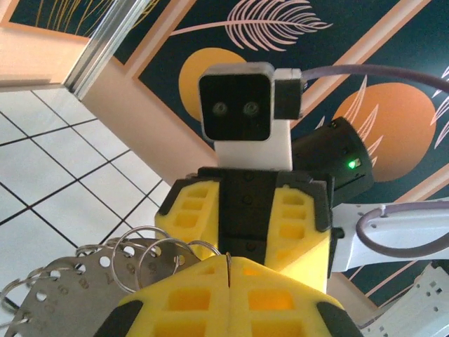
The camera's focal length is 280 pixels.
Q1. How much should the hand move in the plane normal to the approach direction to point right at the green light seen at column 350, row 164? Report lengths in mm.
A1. 104 right and 26 down

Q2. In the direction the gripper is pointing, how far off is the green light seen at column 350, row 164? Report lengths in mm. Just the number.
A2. 140

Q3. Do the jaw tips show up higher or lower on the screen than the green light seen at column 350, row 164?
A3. lower

